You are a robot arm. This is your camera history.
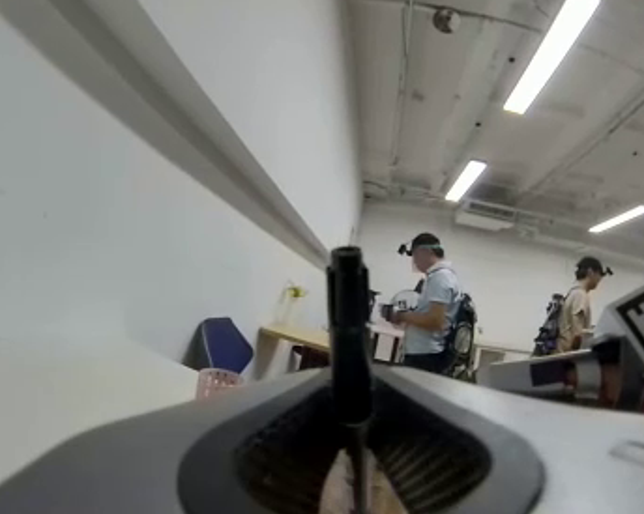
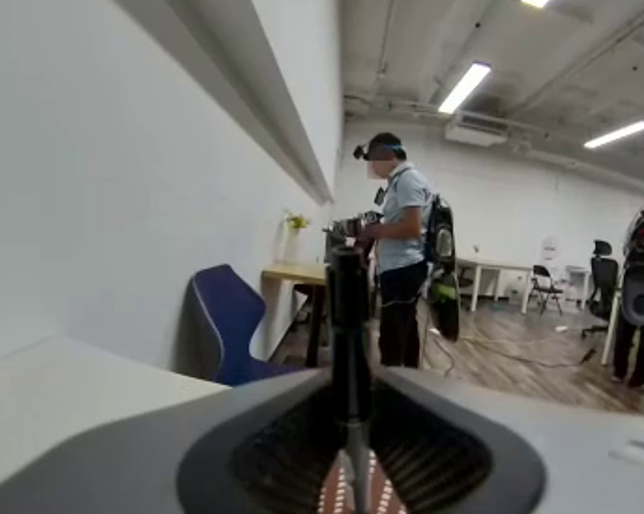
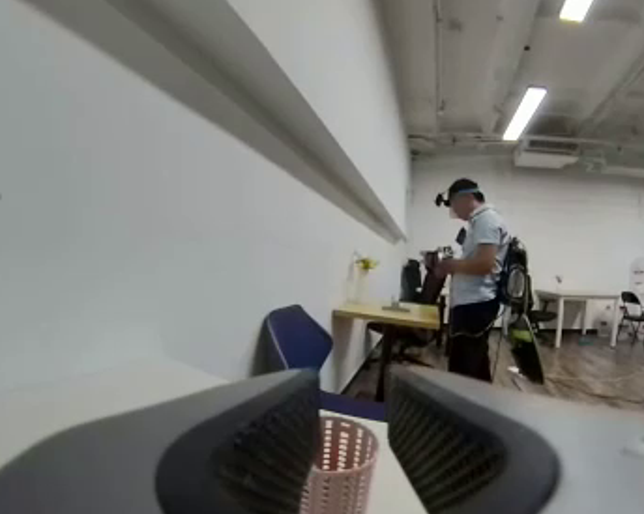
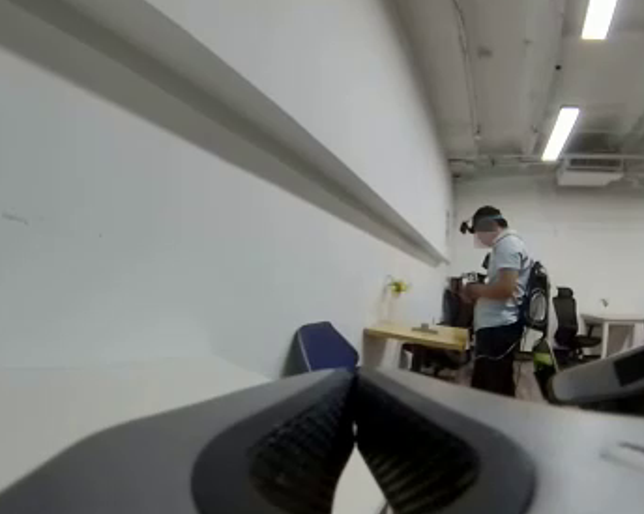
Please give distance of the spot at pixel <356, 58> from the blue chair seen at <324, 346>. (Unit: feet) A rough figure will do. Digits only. 4
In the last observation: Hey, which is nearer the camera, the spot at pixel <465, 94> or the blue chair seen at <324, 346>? blue chair seen at <324, 346>
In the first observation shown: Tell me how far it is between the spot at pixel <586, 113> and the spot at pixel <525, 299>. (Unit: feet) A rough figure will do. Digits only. 11
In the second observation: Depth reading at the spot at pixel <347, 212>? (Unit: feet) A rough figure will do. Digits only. 14
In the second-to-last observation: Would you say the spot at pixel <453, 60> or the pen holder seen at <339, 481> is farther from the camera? spot at pixel <453, 60>
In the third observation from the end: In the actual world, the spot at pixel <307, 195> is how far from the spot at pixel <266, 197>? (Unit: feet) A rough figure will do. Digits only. 4
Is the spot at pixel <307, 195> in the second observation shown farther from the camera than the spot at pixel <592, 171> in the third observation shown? No.
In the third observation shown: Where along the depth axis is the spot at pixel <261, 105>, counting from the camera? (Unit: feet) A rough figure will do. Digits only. 3
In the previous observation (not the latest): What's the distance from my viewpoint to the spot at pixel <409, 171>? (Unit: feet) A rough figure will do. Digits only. 13
